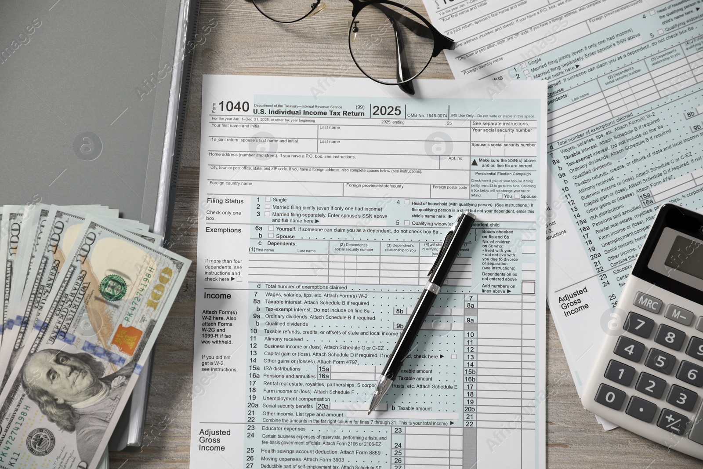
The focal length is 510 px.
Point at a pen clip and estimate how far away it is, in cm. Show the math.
Pixel: (441, 250)
Opposite edges: (428, 276), (455, 228)
Size in the image = sqrt((455 - 428)^2 + (276 - 228)^2) = 55 px
Real size: about 3.5 cm
Distance from the camera = focal length * real size / size in the image = 510 * 3.5 / 55 = 32.5 cm
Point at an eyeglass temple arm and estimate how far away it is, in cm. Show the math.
Pixel: (401, 60)
Opposite edges: (392, 17), (407, 93)
Size in the image = sqrt((407 - 392)^2 + (93 - 17)^2) = 77 px
Real size: about 5.0 cm
Distance from the camera = focal length * real size / size in the image = 510 * 5.0 / 77 = 33.1 cm
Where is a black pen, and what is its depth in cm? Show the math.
Pixel: (423, 303)
Opposite edges: (370, 413), (468, 212)
Size in the image = sqrt((468 - 370)^2 + (413 - 212)^2) = 224 px
Real size: about 13.9 cm
Distance from the camera = focal length * real size / size in the image = 510 * 13.9 / 224 = 31.6 cm
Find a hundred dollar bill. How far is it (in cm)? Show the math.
Pixel: (24, 252)
Opposite edges: (3, 331), (38, 203)
Size in the image = sqrt((38 - 3)^2 + (331 - 203)^2) = 133 px
Real size: about 8.0 cm
Distance from the camera = focal length * real size / size in the image = 510 * 8.0 / 133 = 30.7 cm
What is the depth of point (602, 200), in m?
0.330
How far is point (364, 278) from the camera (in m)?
0.326
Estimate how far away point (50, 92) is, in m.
0.322
